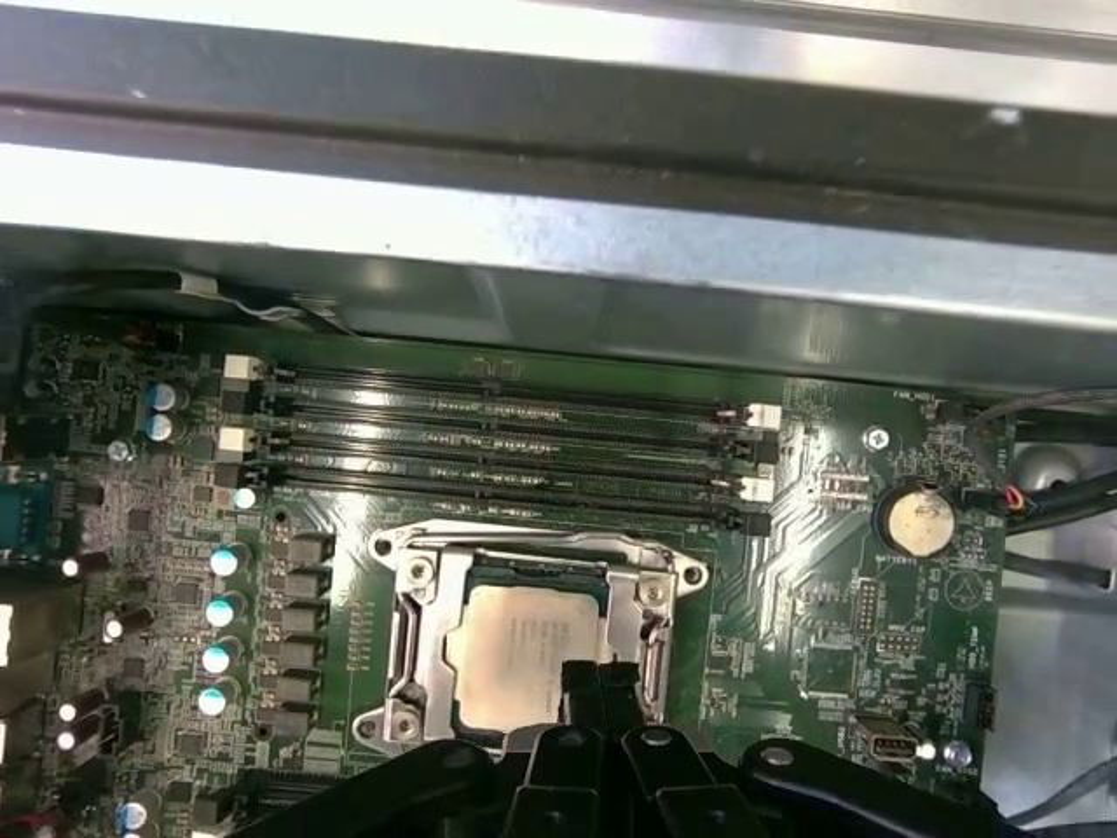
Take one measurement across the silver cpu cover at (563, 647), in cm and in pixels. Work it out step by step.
Physical span ≈ 8.3 cm
Edge pixels: (391, 635), (669, 656)
Span in the image = √((669 - 391)² + (656 - 635)²) = 279 px
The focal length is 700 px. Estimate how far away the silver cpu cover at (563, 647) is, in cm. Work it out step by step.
Depth = focal length × physical span / span in the image = 700 × 8.3 / 279 = 20.8 cm
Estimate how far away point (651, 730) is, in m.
0.117
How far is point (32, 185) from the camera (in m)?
0.061
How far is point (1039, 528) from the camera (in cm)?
22.3
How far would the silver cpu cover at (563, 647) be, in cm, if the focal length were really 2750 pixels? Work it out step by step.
Depth = focal length × physical span / span in the image = 2750 × 8.3 / 279 = 81.8 cm
